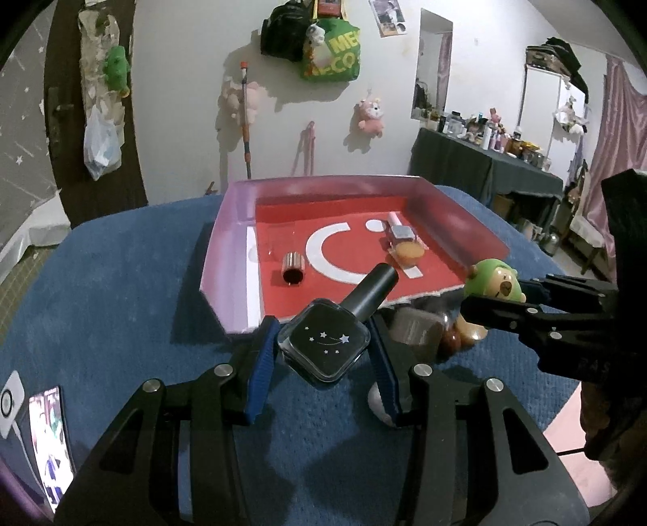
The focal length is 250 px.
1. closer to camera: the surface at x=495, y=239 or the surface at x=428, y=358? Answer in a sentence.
Between the surface at x=495, y=239 and the surface at x=428, y=358, the lens is nearest to the surface at x=428, y=358.
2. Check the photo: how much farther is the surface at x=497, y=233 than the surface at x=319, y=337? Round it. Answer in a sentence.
The depth gap between the surface at x=319, y=337 and the farther surface at x=497, y=233 is 30 centimetres.
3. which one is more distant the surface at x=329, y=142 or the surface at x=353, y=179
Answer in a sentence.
Out of the surface at x=329, y=142 and the surface at x=353, y=179, the one further from the camera is the surface at x=329, y=142.
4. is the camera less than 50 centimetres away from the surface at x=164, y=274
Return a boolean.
true
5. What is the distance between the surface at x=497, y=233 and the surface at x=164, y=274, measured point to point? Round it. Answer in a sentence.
The surface at x=497, y=233 and the surface at x=164, y=274 are 57 centimetres apart.
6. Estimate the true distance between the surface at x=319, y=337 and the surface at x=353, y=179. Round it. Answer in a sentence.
In the real scene, the surface at x=319, y=337 and the surface at x=353, y=179 are separated by 32 centimetres, point to point.
